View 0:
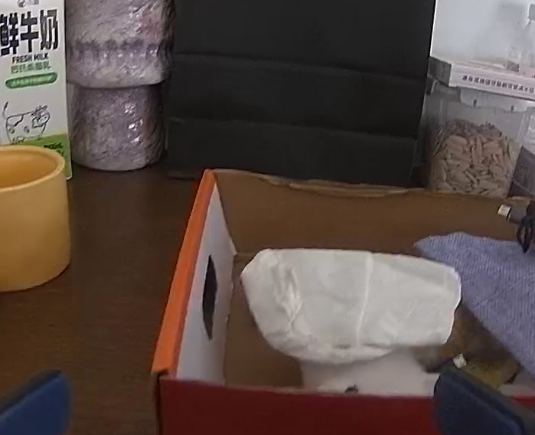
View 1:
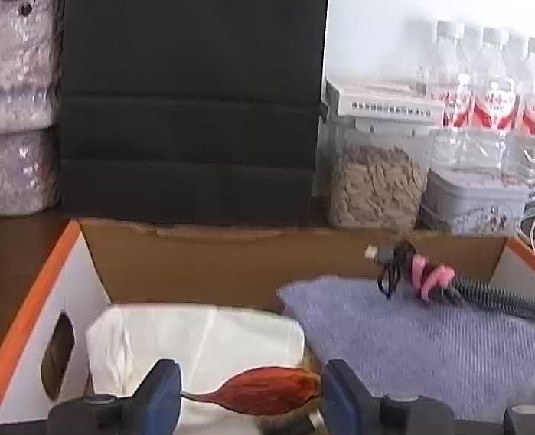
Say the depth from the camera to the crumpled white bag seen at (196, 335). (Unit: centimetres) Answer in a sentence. From the lens, the crumpled white bag seen at (196, 335) is about 26.8 centimeters away.
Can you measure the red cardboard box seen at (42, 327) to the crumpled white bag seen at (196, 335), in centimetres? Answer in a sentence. The red cardboard box seen at (42, 327) and the crumpled white bag seen at (196, 335) sit about 8.2 centimeters from each other.
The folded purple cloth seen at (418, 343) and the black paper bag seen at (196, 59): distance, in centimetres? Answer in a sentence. The estimated distance from the black paper bag seen at (196, 59) to the folded purple cloth seen at (418, 343) is 35.7 centimeters.
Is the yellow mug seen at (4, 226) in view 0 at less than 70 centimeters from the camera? Yes.
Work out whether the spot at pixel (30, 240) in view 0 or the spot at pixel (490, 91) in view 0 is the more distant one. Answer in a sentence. Of the spot at pixel (30, 240) in view 0 and the spot at pixel (490, 91) in view 0, the camera is farther from the spot at pixel (490, 91) in view 0.
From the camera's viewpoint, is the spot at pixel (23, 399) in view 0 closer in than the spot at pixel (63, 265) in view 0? Yes.
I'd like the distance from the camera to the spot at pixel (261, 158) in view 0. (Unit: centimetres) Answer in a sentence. The camera sees the spot at pixel (261, 158) in view 0 at a depth of 57.8 centimeters.
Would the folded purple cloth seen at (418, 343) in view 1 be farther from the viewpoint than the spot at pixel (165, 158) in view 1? No.
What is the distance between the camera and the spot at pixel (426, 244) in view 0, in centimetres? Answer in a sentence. The photo places the spot at pixel (426, 244) in view 0 at a depth of 34.2 centimeters.
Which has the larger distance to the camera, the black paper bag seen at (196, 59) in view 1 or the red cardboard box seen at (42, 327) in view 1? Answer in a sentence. Depth comparison of the black paper bag seen at (196, 59) in view 1 and the red cardboard box seen at (42, 327) in view 1: the farther is the black paper bag.
